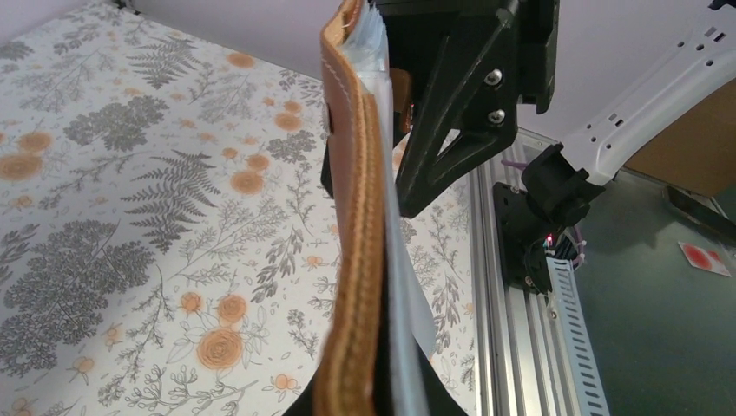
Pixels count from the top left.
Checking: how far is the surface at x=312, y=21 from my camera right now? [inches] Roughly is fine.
27 in

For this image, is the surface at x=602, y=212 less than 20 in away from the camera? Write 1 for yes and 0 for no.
0

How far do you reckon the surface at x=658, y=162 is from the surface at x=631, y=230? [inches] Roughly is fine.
9 in

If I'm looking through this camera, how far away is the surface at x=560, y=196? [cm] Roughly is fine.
46 cm

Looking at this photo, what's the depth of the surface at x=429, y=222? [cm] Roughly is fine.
54 cm

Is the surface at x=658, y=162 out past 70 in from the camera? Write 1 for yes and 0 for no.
0

